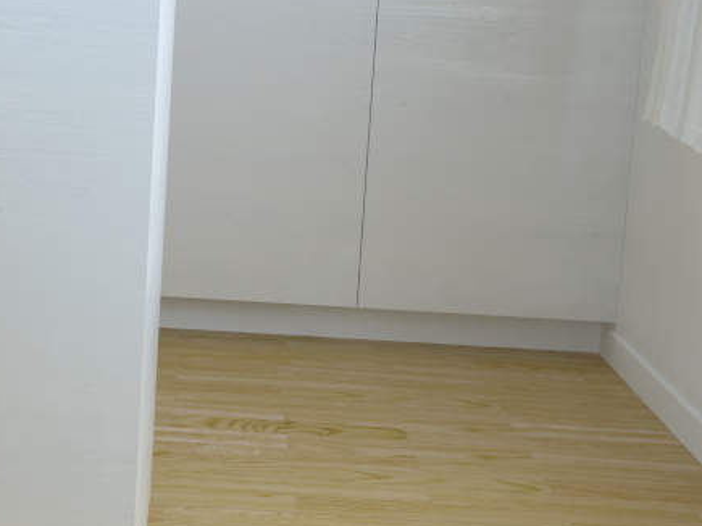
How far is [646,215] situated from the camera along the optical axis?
3247mm

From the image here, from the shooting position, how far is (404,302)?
11.1 feet

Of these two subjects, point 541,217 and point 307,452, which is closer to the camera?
point 307,452

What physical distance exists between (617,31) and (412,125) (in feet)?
1.65

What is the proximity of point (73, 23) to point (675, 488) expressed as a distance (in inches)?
65.7

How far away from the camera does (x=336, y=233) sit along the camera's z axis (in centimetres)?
334

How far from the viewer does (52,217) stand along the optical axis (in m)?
1.47

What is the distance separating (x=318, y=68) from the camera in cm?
325

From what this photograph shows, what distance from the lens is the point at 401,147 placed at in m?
3.31

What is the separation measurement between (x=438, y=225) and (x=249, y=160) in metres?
0.46

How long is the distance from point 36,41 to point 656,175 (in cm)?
201

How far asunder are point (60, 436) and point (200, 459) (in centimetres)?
111

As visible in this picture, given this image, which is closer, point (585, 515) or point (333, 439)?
point (585, 515)

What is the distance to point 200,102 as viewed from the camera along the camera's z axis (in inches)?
128

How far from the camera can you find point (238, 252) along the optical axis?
3332mm

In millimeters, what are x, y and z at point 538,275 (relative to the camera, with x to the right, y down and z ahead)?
(427, 24, 3407)

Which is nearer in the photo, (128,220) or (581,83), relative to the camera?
(128,220)

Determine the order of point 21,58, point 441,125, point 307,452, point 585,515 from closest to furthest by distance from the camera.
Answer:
1. point 21,58
2. point 585,515
3. point 307,452
4. point 441,125

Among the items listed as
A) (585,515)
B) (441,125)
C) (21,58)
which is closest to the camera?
(21,58)

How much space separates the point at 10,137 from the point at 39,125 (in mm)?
33

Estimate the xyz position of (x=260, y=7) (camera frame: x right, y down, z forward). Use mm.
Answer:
(-202, -579, 3210)

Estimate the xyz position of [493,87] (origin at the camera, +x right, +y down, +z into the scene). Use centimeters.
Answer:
(32, -40, 330)

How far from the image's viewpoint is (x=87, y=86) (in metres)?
1.44
